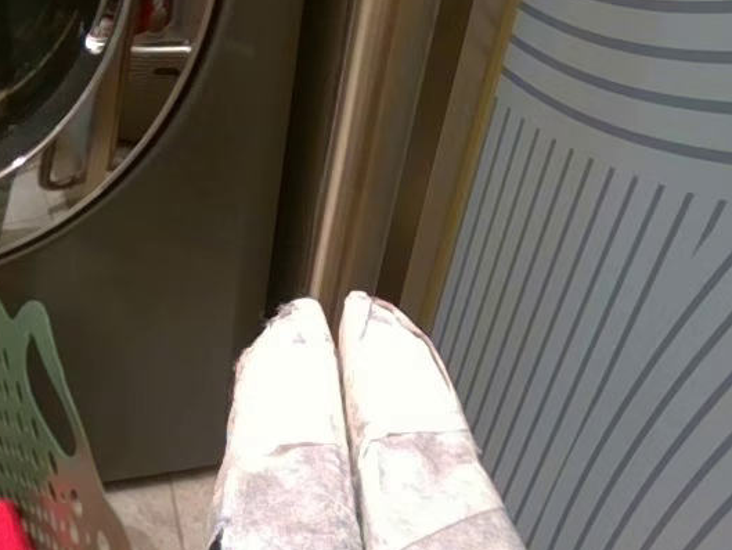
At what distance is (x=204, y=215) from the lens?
0.752m

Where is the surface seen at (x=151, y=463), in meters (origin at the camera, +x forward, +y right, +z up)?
(0.898, -0.225, -0.196)

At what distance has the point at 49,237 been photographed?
69.1 centimetres

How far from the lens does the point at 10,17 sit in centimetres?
60.6

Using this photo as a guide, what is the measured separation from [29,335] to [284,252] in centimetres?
29.5

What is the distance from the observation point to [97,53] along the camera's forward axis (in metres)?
0.634

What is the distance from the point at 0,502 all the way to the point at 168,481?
254mm

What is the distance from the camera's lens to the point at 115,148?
0.675 meters

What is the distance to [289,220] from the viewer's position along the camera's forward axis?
82.0cm

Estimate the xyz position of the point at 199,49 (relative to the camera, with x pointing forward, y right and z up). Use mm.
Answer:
(658, -123, 164)

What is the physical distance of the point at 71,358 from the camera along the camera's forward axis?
0.782 meters

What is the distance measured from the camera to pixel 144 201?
0.718 metres

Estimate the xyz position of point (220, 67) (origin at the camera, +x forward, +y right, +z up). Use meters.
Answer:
(0.681, -0.112, 0.156)

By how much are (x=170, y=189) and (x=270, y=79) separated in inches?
4.63

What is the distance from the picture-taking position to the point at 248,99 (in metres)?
0.710
